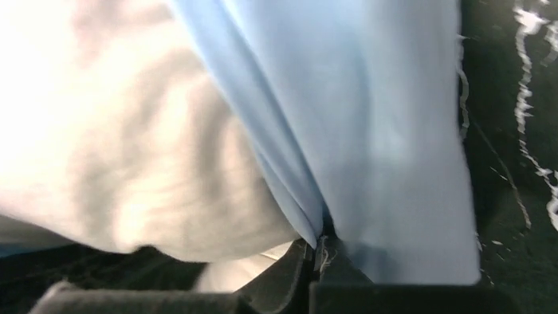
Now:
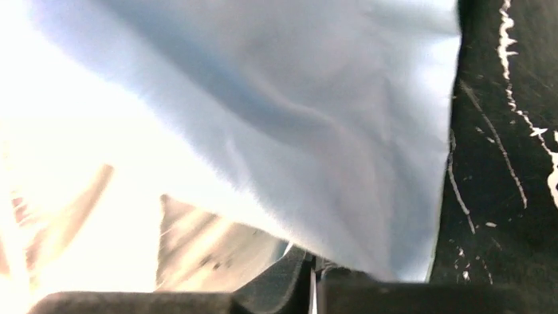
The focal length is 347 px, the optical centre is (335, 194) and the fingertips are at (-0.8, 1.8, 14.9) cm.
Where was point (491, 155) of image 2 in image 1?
[502, 189]
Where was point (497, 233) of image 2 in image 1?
[501, 249]
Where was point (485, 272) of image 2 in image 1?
[488, 280]
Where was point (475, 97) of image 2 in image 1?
[492, 145]
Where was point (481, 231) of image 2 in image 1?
[487, 248]
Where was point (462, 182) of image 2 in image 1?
[476, 212]
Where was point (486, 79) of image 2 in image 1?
[504, 132]
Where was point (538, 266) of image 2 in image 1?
[535, 272]
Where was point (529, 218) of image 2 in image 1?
[531, 236]
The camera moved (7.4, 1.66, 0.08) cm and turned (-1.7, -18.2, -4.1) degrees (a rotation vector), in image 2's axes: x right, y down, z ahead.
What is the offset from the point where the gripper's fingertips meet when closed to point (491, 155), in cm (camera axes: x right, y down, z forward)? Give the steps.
Match in image 1: (502, 189)
Lens distortion: small
Without the rotation = (502, 189) rotated by (1.7, 18.2, 4.1) degrees = (669, 196)
Disparity in x = 669 - 491 = 178 px
Pixels from centre = 669 - 335 = 334 px
Depth = (focal length · move right - pixels from centre · move ahead) / disparity = (347 · 7.4 - 334 · 0.08) / 178 = (2567.8 - 26.72) / 178 = 2541.08 / 178 = 14.3 cm
Right of the camera = (x - centre x) · depth / focal length = (491 - 335) · 14.3 / 347 = 6.4 cm
Down from the camera = (y - centre y) · depth / focal length = (155 - 194) · 14.3 / 347 = -1.6 cm
From the fingertips = (right, down, depth) - fingertips = (6.4, -1.6, 14.3) - (-0.8, 1.8, 14.9) = (7.2, -3.4, -0.6) cm
Between the fingers? no
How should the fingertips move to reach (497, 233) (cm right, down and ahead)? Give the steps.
Match in image 1: (501, 249)
Lens distortion: small
Without the rotation = (501, 249) rotated by (1.7, 18.2, 4.1) degrees = (660, 270)
Disparity in x = 660 - 497 = 163 px
Pixels from centre = 660 - 335 = 325 px
Depth = (focal length · move right - pixels from centre · move ahead) / disparity = (347 · 7.4 - 325 · 0.08) / 163 = (2567.8 - 26) / 163 = 2541.8 / 163 = 15.6 cm
Right of the camera = (x - centre x) · depth / focal length = (497 - 335) · 15.6 / 347 = 7.3 cm
Down from the camera = (y - centre y) · depth / focal length = (233 - 194) · 15.6 / 347 = 1.8 cm
From the fingertips = (right, down, depth) - fingertips = (7.3, 1.8, 15.6) - (-0.8, 1.8, 14.9) = (8.1, 0.0, 0.7) cm
Between the fingers? no
